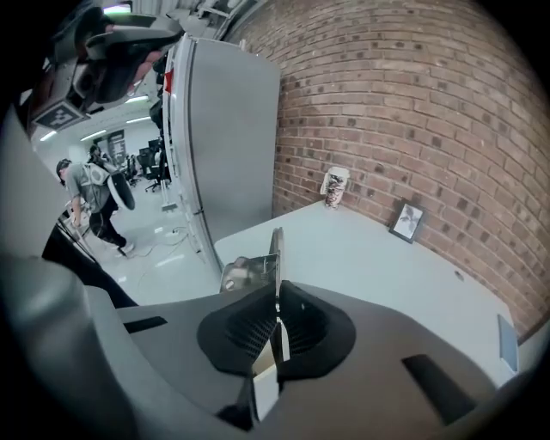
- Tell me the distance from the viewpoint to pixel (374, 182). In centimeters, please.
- 48.1 cm
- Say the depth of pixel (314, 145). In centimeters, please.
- 62.8 cm
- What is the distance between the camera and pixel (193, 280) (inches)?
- 36.1 in
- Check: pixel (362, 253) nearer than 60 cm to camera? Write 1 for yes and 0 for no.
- 1
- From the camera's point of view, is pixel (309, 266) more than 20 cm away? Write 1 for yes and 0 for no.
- 1
